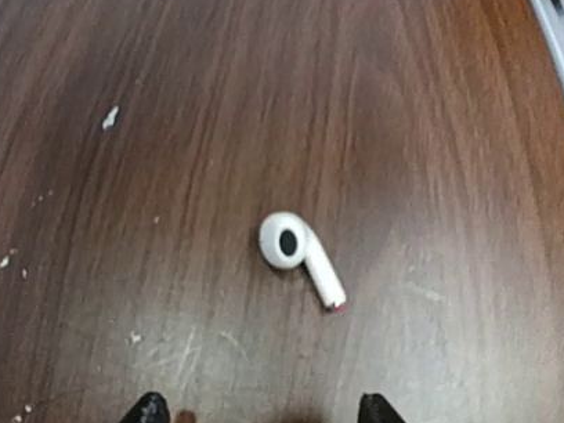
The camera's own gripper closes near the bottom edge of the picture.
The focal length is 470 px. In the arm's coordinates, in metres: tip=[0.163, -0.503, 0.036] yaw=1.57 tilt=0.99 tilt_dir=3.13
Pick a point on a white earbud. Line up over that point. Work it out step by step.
White earbud: at (290, 243)
Going straight down, the gripper lands at: (261, 420)
Gap right in the image: about 0.008 m
Gap up in the image: about 0.049 m
Image right, in the arm's axes = (cos(yaw), sin(yaw)) = (cos(1.57), sin(1.57)) = (0.001, 1.000)
Image up, in the arm's axes = (-sin(yaw), cos(yaw)) = (-1.000, 0.001)
Move = gap right * image right + gap up * image up = 0.008 * (0.001, 1.000) + 0.049 * (-1.000, 0.001) = (-0.049, 0.008) m
Goal = tip + move = (0.163, -0.503) + (-0.049, 0.008) = (0.114, -0.495) m
Length of the move = sqrt((-0.049)^2 + 0.008^2) = 0.050 m
Lined up to begin with (within 0.02 m)? 0.050 >= 0.02, so no
